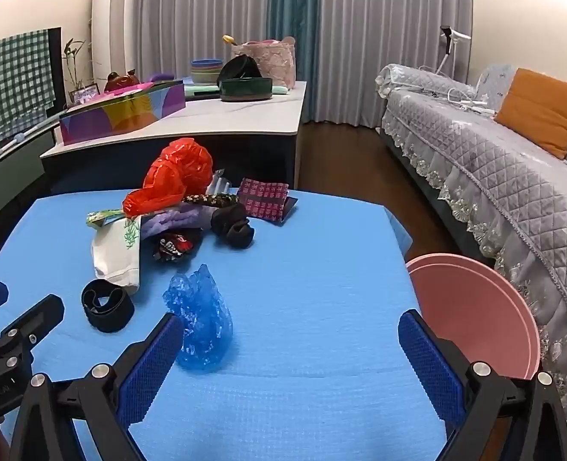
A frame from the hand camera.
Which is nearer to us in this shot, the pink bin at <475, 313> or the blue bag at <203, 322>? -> blue bag
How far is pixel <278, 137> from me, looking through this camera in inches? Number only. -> 14.3
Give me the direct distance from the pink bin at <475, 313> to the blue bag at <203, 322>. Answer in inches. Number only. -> 16.4
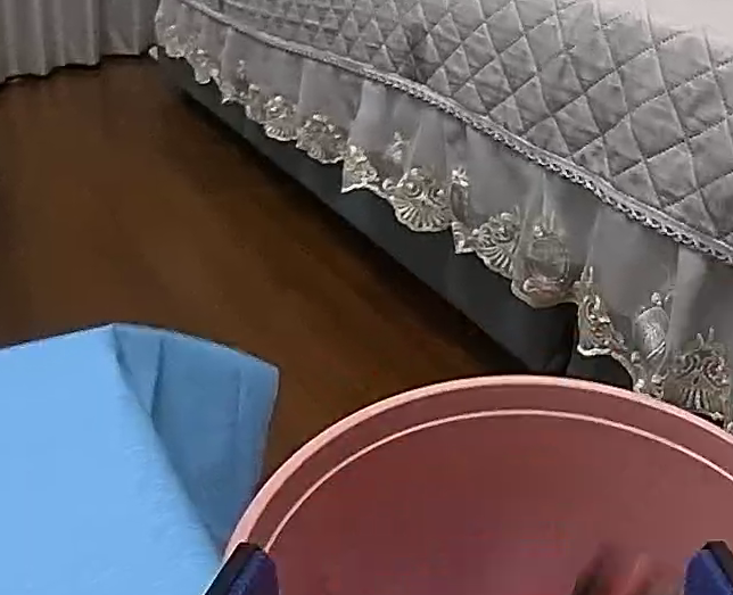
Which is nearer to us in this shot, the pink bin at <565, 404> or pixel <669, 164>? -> pink bin at <565, 404>
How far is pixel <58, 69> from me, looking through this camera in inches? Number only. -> 75.5
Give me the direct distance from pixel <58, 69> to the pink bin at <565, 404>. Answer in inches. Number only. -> 81.0
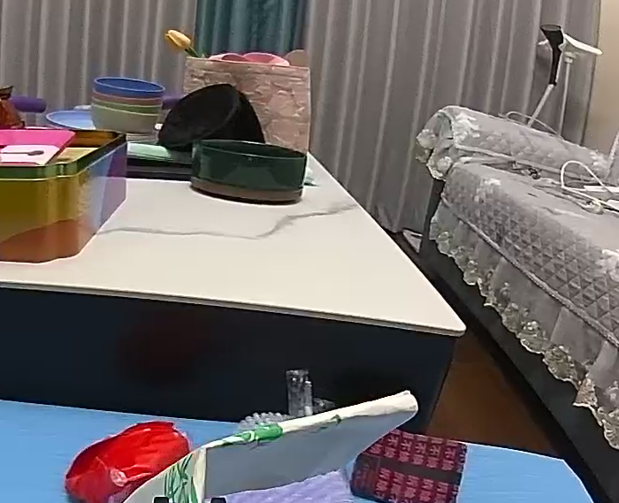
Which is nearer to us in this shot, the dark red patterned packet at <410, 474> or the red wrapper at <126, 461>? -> red wrapper
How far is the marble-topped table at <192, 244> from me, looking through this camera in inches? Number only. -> 17.8
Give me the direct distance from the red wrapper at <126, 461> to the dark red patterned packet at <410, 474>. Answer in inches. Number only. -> 7.4
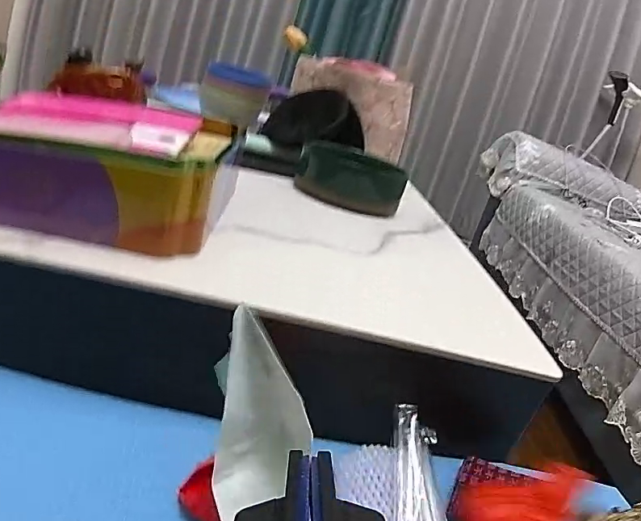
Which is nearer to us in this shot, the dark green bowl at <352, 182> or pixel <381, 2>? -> dark green bowl at <352, 182>
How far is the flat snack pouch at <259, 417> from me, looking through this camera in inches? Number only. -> 5.6
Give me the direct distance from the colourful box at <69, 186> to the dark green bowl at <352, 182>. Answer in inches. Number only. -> 14.2
